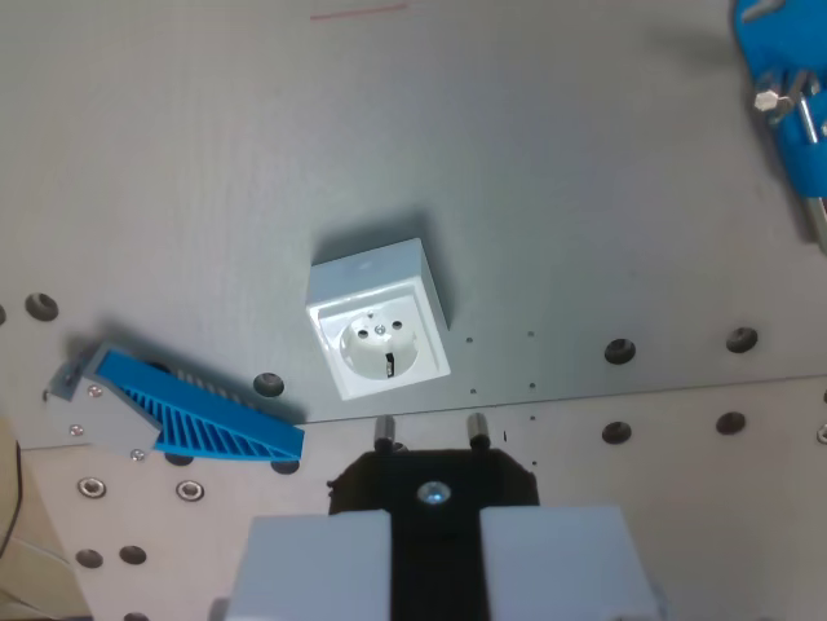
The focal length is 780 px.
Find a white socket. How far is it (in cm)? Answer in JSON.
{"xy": [375, 311], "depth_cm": 39.3}
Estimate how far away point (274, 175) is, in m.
0.404
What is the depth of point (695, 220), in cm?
42.1
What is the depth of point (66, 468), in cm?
50.5
